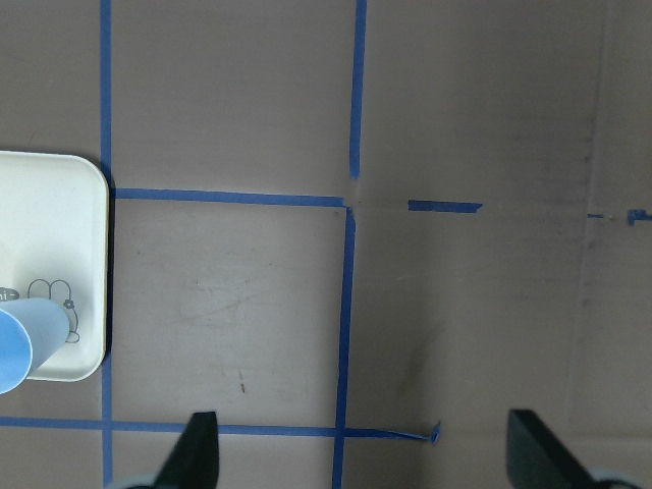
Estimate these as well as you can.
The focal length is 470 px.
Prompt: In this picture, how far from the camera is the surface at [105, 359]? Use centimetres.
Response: 47.8 centimetres

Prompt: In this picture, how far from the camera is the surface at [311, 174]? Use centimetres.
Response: 46.3 centimetres

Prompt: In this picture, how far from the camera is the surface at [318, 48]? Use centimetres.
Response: 45.1 centimetres

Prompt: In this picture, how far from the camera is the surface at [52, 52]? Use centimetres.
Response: 44.5 centimetres

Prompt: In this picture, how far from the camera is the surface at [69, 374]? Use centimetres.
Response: 47.3 centimetres

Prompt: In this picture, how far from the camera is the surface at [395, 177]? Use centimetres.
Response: 46.6 centimetres

